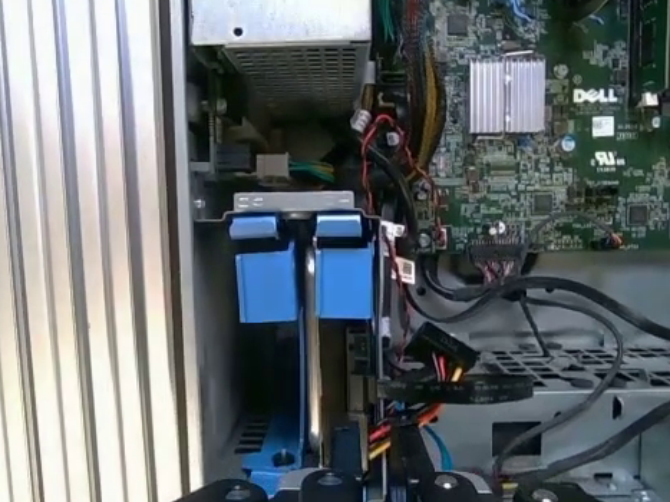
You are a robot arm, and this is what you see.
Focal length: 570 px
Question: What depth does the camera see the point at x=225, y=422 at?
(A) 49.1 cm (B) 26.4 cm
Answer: B

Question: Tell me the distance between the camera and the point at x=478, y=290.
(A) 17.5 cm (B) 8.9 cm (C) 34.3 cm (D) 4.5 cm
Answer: C

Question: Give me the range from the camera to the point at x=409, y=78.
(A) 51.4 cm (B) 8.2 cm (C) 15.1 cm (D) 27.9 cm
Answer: D

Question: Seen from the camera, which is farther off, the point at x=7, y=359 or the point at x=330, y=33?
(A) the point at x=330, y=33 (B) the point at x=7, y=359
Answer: B

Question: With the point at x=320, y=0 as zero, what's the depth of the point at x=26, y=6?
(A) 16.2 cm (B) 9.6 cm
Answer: A

